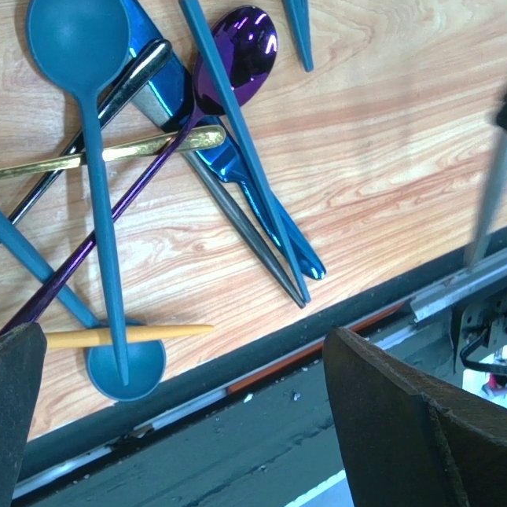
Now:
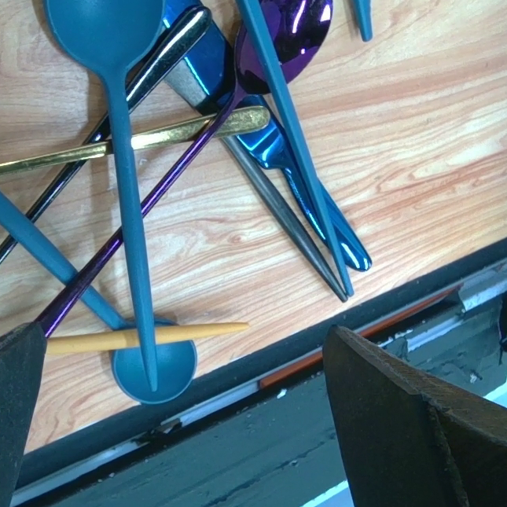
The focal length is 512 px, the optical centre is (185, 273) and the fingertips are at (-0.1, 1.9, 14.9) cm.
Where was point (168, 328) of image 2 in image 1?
[139, 328]
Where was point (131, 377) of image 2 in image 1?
[105, 374]
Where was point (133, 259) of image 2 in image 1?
[105, 260]
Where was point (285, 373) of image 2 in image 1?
[252, 380]
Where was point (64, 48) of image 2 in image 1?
[43, 72]
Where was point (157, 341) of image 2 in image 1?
[129, 340]
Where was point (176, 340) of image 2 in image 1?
[146, 339]
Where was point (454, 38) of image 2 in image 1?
[387, 71]
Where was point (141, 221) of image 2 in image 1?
[112, 226]
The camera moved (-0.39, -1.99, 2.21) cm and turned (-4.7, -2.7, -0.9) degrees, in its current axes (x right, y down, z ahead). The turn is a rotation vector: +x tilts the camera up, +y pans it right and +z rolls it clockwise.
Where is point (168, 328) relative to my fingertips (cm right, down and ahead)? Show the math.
Same point in image 1: (139, 328)
Lens distortion: small
With the camera's turn undone = (139, 328) rotated by (4.7, 2.7, 0.9) degrees = (163, 285)
Shift in y = 285 - 328 = -43 px
Pixels from centre = 285 - 273 = 12 px
Depth = (focal length × move down - pixels from centre × move ahead) / shift = (512 × (-1.99) - 12 × 2.21) / (-43) = (-1018.88 - 26.52) / (-43) = -1045.4 / (-43) = 24.3 cm
Right of the camera = (x - centre x) × depth / focal length = (168 - 185) × 24.3 / 512 = -0.8 cm
Down from the camera = (y - centre y) × depth / focal length = (328 - 273) × 24.3 / 512 = 2.6 cm
Offset = (right, down, depth) - fingertips = (-0.8, 2.6, 24.3) - (-0.1, 1.9, 14.9) = (-0.7, 0.7, 9.4) cm
Would the fingertips close on that exact spot? no
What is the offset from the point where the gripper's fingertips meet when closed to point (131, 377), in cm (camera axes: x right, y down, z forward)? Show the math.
Same point in image 1: (105, 374)
Lens distortion: small
With the camera's turn undone = (105, 374) rotated by (4.7, 2.7, 0.9) degrees = (129, 329)
Shift in y = 329 - 377 = -48 px
Pixels from centre = 329 - 273 = 56 px
Depth = (focal length × move down - pixels from centre × move ahead) / shift = (512 × (-1.99) - 56 × 2.21) / (-48) = (-1018.88 - 123.76) / (-48) = -1142.64 / (-48) = 23.8 cm
Right of the camera = (x - centre x) × depth / focal length = (131 - 185) × 23.8 / 512 = -2.5 cm
Down from the camera = (y - centre y) × depth / focal length = (377 - 273) × 23.8 / 512 = 4.8 cm
Offset = (right, down, depth) - fingertips = (-2.5, 4.8, 23.8) - (-0.1, 1.9, 14.9) = (-2.4, 2.9, 8.9) cm
Would the fingertips close on that exact spot? no
